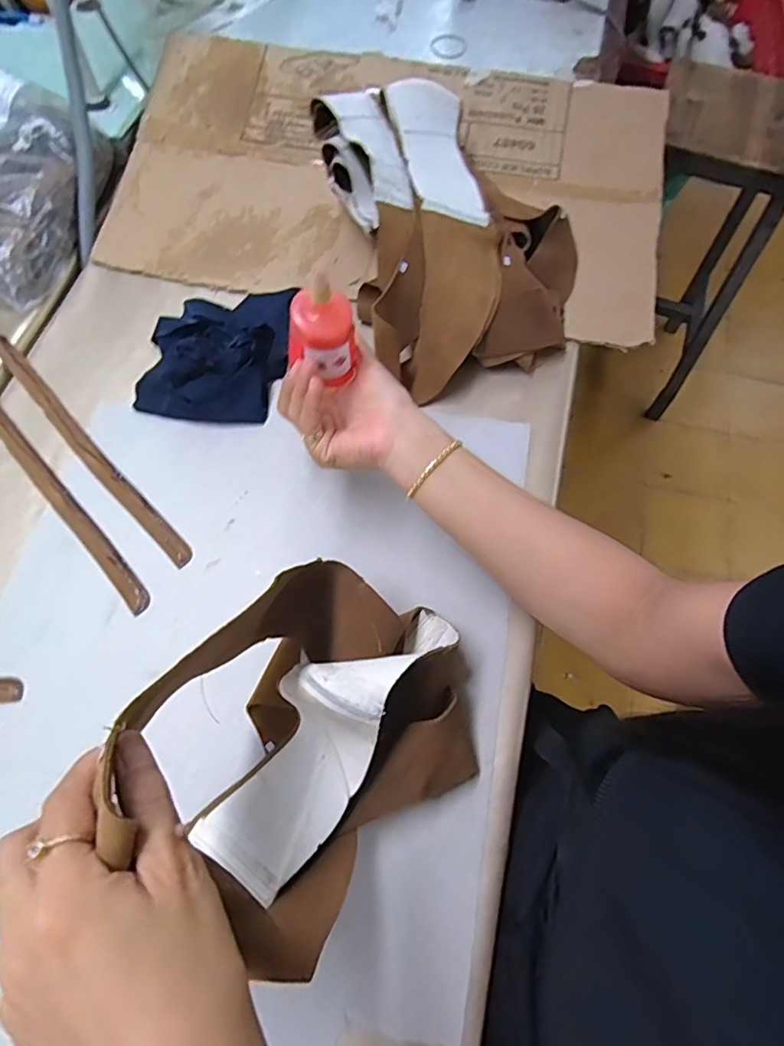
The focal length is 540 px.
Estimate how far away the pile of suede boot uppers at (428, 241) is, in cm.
52.3
